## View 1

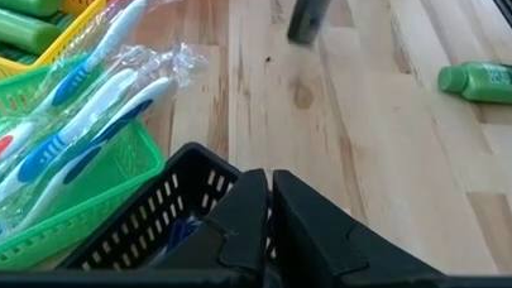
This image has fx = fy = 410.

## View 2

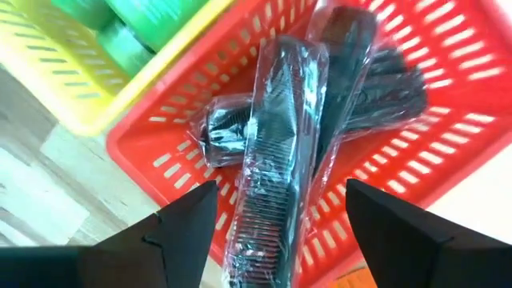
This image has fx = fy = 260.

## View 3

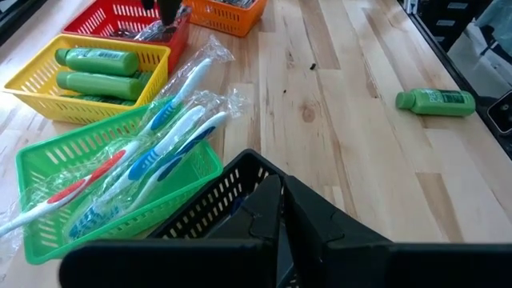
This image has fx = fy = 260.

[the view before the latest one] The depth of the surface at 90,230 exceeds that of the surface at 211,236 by 78 mm.
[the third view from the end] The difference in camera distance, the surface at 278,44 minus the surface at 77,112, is 152 mm.
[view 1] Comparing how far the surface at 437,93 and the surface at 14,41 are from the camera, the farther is the surface at 437,93.
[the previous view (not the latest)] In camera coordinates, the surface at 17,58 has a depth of 106 mm.
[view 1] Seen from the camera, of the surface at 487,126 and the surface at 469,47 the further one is the surface at 469,47.
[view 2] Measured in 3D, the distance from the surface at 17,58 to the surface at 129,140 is 54 mm.
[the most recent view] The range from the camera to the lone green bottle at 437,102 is 353 mm.
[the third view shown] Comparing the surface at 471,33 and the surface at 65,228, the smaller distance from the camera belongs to the surface at 65,228.
